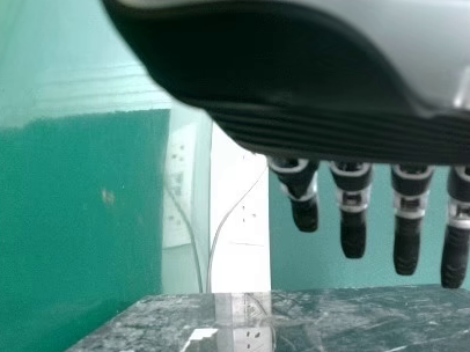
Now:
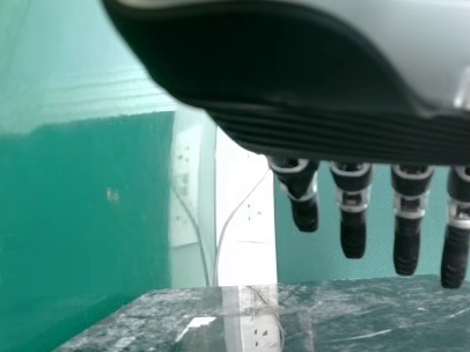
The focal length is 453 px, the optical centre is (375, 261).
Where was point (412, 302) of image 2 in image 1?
[422, 315]
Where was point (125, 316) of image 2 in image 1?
[121, 325]
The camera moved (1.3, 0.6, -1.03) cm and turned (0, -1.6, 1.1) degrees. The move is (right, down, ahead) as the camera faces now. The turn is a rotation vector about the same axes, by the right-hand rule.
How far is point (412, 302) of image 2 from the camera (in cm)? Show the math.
In image 1: (422, 315)
Lens distortion: small
Without the rotation = (422, 315) rotated by (0, 1.6, -1.1) degrees = (436, 314)
Shift in x = 436 - 412 = 24 px
Pixels from centre = 436 - 375 = 61 px
Depth = (focal length · move right - pixels from centre · move ahead) / shift = (453 · 1.3 - 61 · (-1.03)) / 24 = (588.9 - (-62.83)) / 24 = 651.73 / 24 = 27.2 cm
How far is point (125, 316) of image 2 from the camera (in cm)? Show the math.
In image 1: (121, 325)
Lens distortion: too large to triangulate
Depth by eye ≈ 25.2 cm
